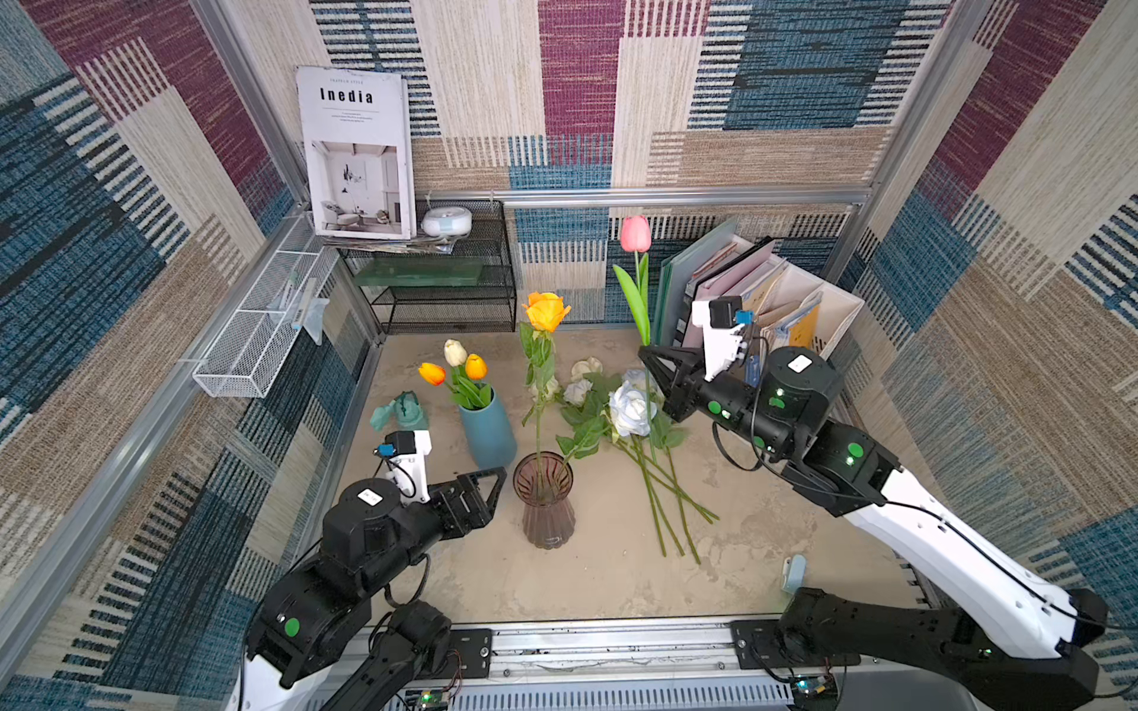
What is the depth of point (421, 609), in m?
0.68
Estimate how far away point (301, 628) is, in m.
0.41
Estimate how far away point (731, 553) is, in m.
0.86
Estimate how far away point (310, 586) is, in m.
0.43
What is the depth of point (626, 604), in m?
0.80
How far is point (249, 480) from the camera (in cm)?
78.6
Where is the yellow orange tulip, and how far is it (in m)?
(476, 367), 0.722 m
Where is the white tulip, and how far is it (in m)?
(455, 354), 0.746 m
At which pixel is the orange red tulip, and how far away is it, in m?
(435, 374), 0.743 m
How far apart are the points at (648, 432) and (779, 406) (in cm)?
21.0
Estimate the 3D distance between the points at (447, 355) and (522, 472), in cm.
23.2
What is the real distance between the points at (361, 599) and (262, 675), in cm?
9.4
